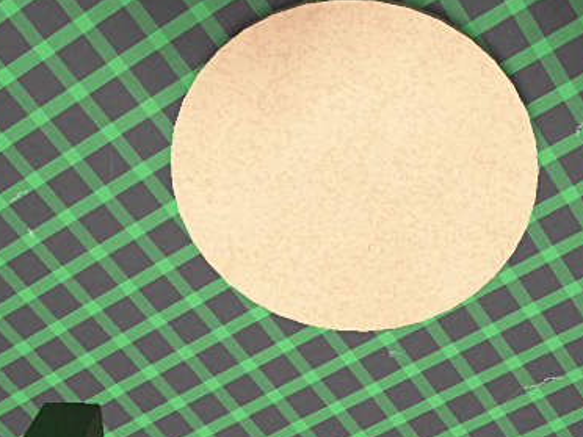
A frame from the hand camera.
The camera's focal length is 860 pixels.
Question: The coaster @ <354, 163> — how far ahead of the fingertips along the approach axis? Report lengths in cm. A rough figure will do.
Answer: About 9 centimetres along the axis.

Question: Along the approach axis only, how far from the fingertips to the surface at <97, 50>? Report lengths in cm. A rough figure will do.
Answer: It's 10 centimetres.

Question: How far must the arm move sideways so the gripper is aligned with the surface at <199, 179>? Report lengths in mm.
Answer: That's 42 millimetres left.

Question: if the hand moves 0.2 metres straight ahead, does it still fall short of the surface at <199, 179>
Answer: No.

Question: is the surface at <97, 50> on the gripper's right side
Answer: No.

